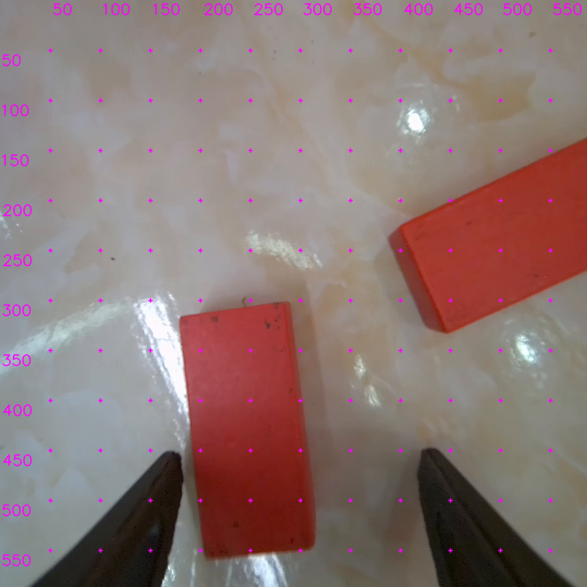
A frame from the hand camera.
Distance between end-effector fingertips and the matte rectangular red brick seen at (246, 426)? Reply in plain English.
The fingertips are 2.2cm from the matte rectangular red brick seen at (246, 426).
